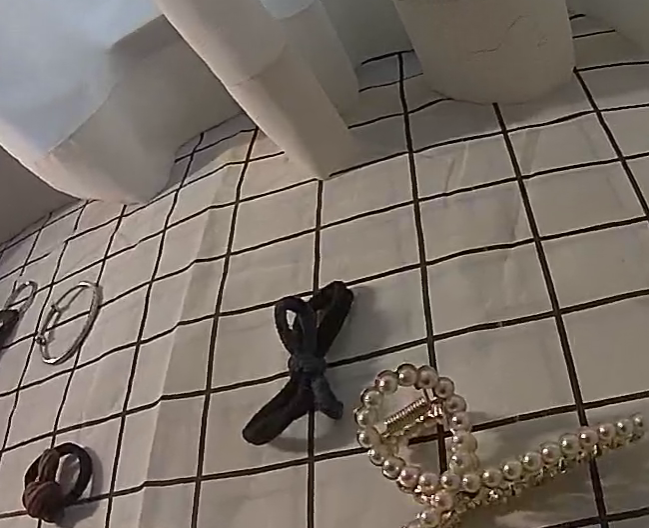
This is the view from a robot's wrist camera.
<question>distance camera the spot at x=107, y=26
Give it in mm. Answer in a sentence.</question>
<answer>The spot at x=107, y=26 has a depth from the camera of 360 mm.</answer>
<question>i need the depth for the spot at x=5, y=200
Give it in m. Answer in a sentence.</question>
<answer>The range from the camera to the spot at x=5, y=200 is 0.443 m.</answer>
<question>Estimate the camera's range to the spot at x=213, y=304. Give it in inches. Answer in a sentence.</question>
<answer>The spot at x=213, y=304 sits 11.1 in from the camera.</answer>
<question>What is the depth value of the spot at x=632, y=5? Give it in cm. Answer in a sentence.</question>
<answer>The range from the camera to the spot at x=632, y=5 is 28.4 cm.</answer>
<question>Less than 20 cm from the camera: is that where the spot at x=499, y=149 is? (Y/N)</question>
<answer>N</answer>
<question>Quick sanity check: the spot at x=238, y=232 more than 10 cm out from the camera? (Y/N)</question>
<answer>Y</answer>
